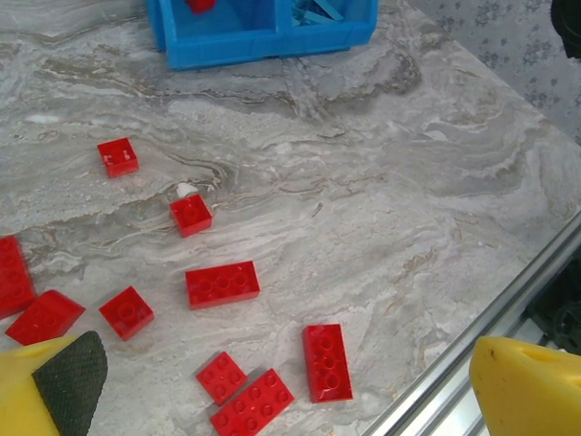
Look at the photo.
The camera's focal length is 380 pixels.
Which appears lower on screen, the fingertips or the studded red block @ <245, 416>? The studded red block @ <245, 416> is lower in the 2D image.
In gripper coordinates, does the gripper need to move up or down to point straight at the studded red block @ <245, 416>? Go down.
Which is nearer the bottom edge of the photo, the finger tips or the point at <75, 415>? The point at <75, 415> is nearer the bottom of the photo than the finger tips.
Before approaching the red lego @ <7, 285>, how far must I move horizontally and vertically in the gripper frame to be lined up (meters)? It's 0.227 meters to the left and 0.111 meters down.
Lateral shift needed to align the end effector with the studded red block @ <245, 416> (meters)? Something like 0.029 meters to the left.
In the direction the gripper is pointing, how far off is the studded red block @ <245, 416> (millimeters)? 130 millimeters in the pointing direction.
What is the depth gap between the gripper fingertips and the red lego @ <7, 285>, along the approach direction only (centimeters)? About 18.0 centimeters, forward only.
